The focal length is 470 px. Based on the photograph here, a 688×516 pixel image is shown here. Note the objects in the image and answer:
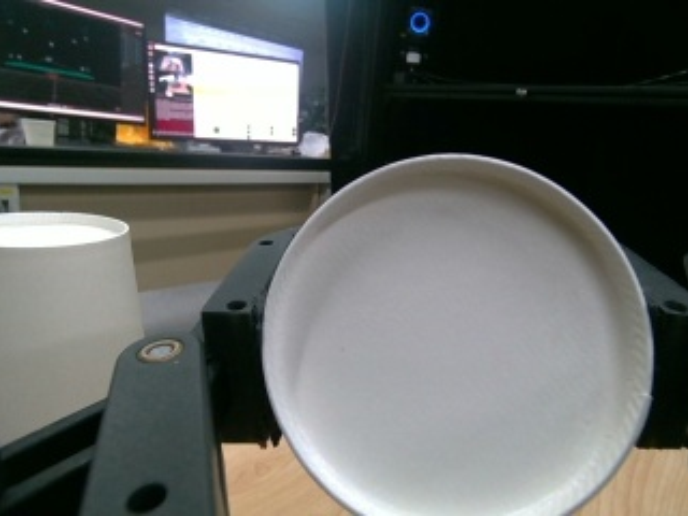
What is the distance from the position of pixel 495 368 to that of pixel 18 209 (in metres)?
1.465

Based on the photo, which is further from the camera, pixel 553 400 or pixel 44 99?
pixel 44 99

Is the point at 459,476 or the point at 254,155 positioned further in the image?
the point at 254,155

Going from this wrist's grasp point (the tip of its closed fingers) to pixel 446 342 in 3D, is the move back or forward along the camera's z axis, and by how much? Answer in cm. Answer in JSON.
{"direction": "back", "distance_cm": 3.3}

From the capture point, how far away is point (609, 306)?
75mm

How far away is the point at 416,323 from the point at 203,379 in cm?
3.5

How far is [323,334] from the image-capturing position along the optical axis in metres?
0.081

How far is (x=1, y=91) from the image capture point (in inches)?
56.61

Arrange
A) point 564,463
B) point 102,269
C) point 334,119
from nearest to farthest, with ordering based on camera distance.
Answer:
point 564,463, point 102,269, point 334,119

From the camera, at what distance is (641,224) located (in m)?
0.969

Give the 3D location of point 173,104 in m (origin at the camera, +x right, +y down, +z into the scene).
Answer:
(-0.635, -0.577, 1.805)

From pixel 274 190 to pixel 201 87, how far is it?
0.498 metres

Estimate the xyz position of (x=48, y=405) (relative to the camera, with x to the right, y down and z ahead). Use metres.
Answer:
(-0.094, 0.047, 0.157)

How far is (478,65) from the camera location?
4.310ft

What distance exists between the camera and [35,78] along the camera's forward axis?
1490mm

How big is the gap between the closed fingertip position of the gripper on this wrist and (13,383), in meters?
0.133

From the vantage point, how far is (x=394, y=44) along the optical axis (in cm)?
139.6

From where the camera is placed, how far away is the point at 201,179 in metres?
1.500

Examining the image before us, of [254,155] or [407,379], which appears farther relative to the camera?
[254,155]

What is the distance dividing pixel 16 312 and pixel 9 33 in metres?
1.671

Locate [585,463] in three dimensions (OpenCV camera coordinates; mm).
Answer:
(38, 32, 69)

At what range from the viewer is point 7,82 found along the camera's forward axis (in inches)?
56.85

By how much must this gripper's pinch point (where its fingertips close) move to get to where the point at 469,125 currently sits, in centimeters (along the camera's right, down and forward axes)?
(33.5, -37.4, 117.4)

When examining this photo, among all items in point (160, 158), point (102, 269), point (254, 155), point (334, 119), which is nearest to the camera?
point (102, 269)

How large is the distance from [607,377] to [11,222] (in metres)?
0.194

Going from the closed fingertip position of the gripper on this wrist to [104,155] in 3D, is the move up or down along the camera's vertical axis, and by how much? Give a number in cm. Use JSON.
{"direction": "up", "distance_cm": 22.2}
